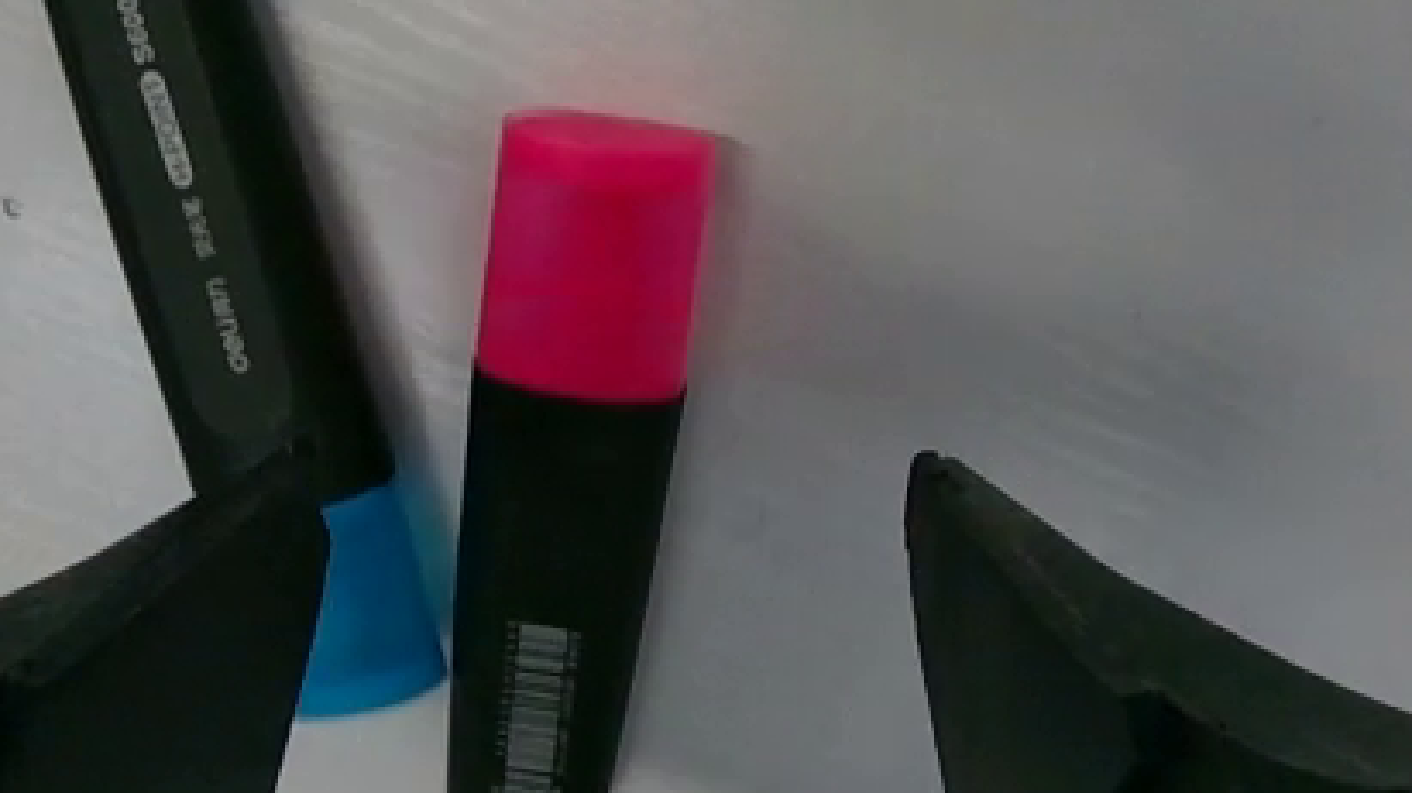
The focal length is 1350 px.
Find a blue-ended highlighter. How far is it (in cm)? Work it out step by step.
Pixel: (170, 49)
Edges: (153, 355), (344, 300)
Span in the image = sqrt((344 - 153)^2 + (355 - 300)^2) = 199 px
Real span: about 2.5 cm
Depth = focal length * real span / span in the image = 1350 * 2.5 / 199 = 17.0 cm
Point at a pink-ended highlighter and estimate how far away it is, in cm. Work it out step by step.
Pixel: (599, 193)
Edges: (468, 462), (669, 487)
Span in the image = sqrt((669 - 468)^2 + (487 - 462)^2) = 203 px
Real span: about 2.6 cm
Depth = focal length * real span / span in the image = 1350 * 2.6 / 203 = 17.3 cm
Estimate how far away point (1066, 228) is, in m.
0.172
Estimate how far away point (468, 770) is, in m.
0.192
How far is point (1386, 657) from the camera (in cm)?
18.9
